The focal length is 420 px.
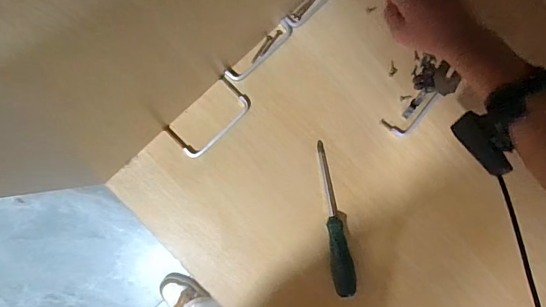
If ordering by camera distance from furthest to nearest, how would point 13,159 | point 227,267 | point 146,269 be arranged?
point 146,269, point 227,267, point 13,159

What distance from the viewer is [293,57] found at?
53.6 cm

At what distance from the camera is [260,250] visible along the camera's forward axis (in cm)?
53.1

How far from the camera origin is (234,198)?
53.7cm

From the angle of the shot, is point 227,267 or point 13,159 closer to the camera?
point 13,159

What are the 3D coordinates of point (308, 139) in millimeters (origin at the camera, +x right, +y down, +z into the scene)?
(46, -18, 536)

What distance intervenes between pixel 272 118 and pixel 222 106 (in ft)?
0.212

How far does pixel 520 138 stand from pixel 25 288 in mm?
1366

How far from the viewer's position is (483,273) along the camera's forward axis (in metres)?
0.536

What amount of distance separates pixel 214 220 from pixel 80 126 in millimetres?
194

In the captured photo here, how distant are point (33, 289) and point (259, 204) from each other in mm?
1052

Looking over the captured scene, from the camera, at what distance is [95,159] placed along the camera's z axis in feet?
1.707

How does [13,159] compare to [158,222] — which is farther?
[158,222]

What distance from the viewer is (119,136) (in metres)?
0.532

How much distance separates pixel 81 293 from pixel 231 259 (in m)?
0.922

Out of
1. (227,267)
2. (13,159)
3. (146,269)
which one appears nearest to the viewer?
(13,159)

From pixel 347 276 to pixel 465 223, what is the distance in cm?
17.3

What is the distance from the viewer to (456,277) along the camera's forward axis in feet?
1.766

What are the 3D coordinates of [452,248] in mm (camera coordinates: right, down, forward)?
(237, 125, 539)

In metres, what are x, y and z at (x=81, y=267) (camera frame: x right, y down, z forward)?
(-0.564, 0.338, 1.251)

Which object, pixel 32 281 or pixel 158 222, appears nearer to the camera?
pixel 158 222

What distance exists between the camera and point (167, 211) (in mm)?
532

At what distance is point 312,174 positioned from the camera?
535 mm
